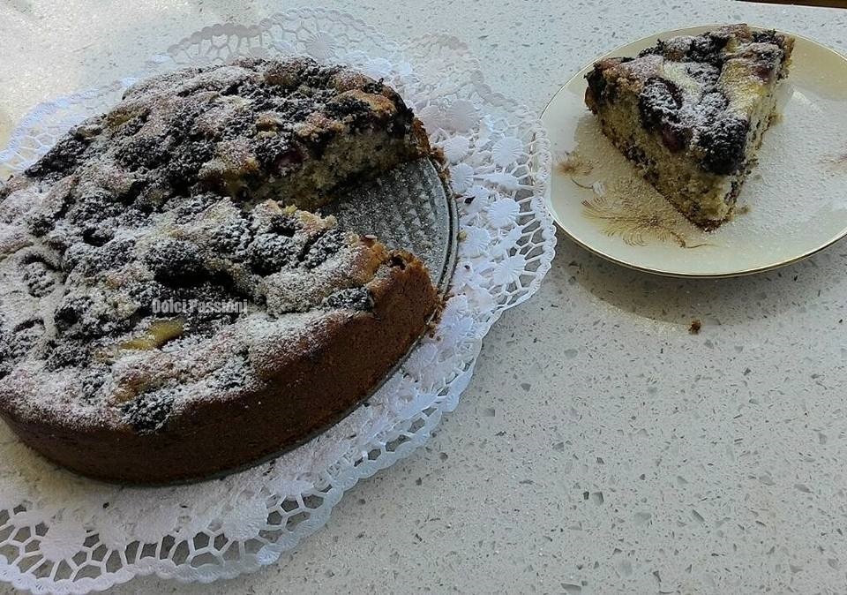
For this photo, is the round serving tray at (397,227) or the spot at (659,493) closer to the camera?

The spot at (659,493)

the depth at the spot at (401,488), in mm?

Around 523mm

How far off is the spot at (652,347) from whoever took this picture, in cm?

Around 55.7cm

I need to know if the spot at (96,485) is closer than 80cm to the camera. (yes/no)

Yes

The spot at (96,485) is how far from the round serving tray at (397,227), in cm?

Around 19.4cm

